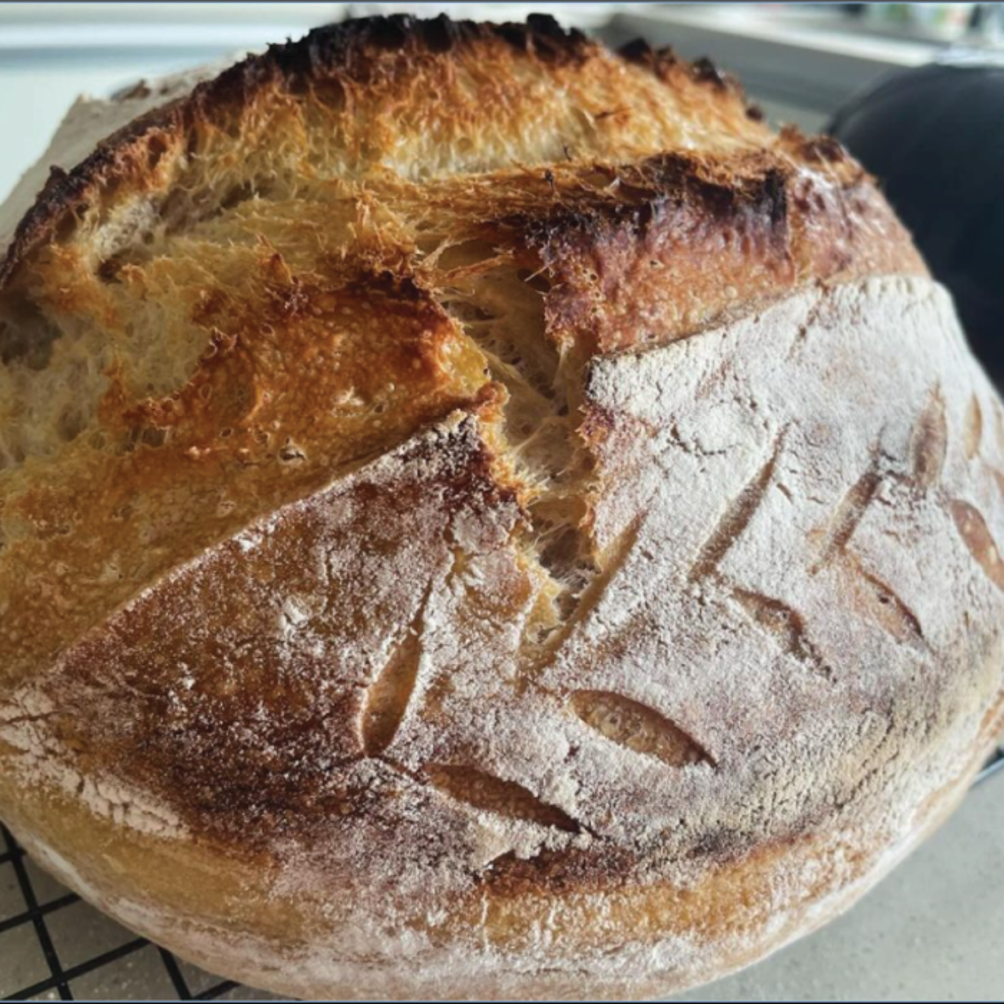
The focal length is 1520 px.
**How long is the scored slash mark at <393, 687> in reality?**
3.7cm

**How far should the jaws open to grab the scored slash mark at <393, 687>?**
0.8cm

